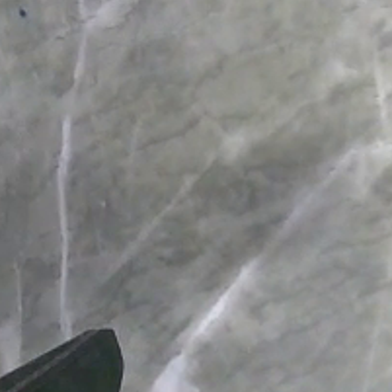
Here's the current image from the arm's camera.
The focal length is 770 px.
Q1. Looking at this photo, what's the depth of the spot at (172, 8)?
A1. 18.8 cm

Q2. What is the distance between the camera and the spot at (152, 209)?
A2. 19.5 cm

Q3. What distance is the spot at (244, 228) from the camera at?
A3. 20.4 cm

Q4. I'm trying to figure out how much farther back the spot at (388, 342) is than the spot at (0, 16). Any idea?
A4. 5.2 cm

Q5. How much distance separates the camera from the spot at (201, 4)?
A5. 19.0 cm

